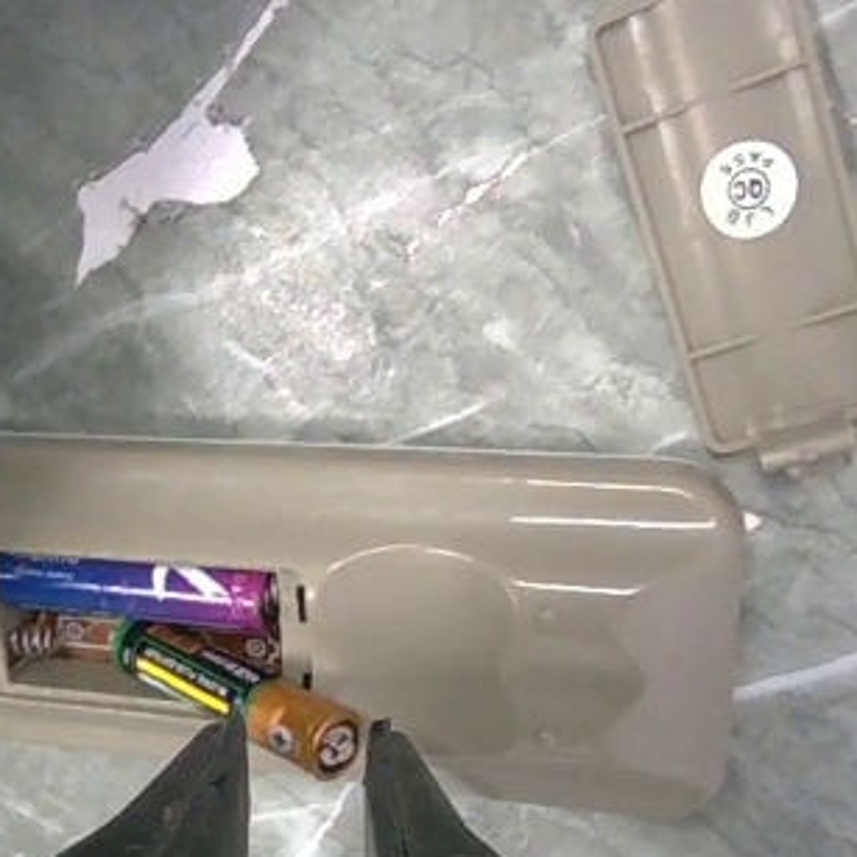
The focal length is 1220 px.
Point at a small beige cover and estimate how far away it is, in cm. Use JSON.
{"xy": [699, 51], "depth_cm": 14.1}
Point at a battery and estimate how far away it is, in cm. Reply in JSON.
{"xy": [191, 595], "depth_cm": 16.8}
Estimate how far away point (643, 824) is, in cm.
18.4
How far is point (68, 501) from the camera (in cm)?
17.1
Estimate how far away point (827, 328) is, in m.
0.149
